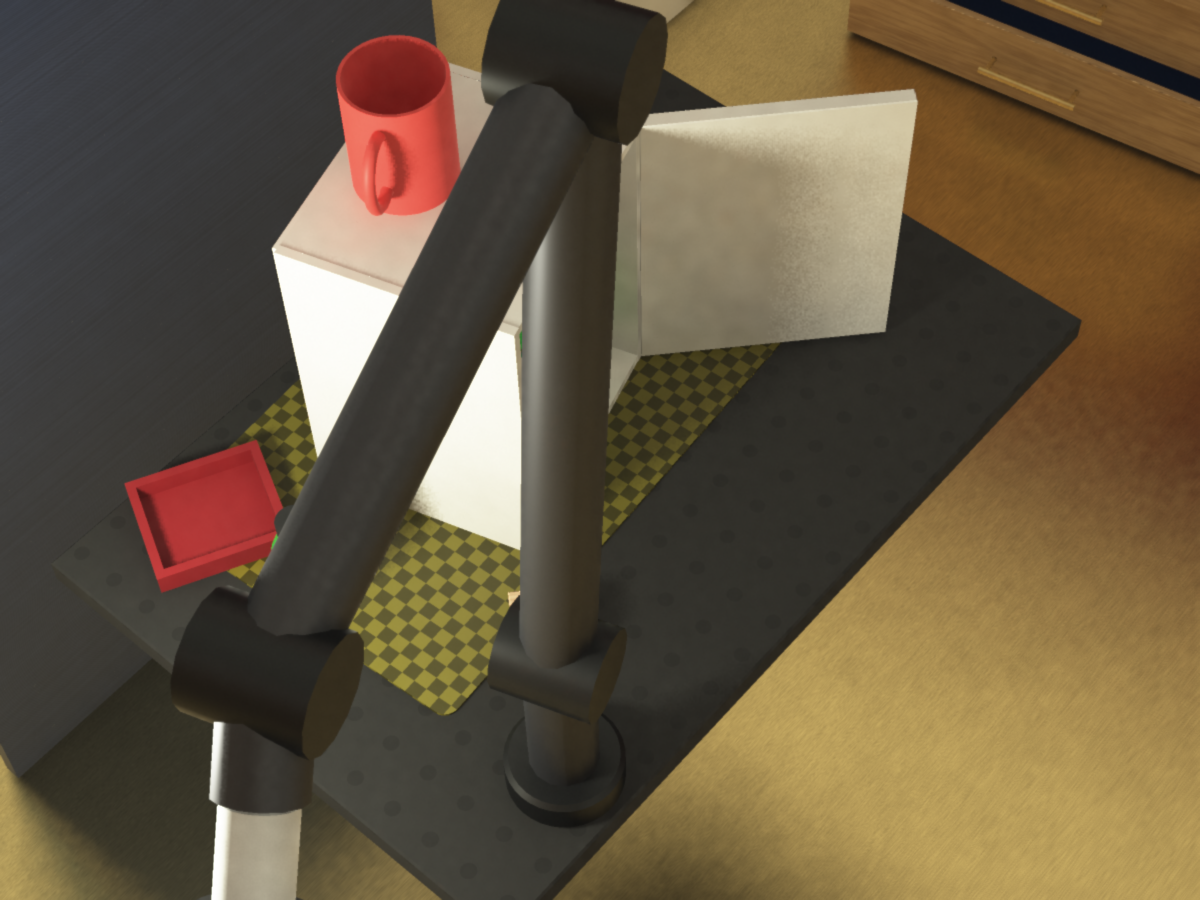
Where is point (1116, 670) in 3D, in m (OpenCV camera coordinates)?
(0.626, 0.267, 2.668)

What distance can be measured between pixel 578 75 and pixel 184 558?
32.49 inches

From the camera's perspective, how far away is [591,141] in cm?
117.9

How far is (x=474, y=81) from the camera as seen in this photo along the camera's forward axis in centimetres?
174.7

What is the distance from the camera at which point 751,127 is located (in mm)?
1729

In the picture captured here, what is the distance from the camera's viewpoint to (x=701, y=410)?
192.3 cm

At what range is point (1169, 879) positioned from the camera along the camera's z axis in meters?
2.511

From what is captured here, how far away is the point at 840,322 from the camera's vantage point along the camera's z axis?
194.7 cm

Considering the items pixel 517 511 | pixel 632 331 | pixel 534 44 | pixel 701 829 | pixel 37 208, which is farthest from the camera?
pixel 701 829

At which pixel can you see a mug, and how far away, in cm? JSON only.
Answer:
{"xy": [404, 144], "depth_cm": 160.5}

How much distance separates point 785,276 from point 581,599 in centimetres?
50.0

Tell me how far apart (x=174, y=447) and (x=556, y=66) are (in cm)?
143.0

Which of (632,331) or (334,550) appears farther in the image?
(632,331)

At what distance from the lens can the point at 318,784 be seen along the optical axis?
1.726m

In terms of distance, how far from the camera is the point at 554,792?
1.678 metres

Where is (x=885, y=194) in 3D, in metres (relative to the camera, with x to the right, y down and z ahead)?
(0.235, -0.210, 1.813)

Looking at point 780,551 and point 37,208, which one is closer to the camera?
point 780,551

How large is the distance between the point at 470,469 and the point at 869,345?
408 millimetres
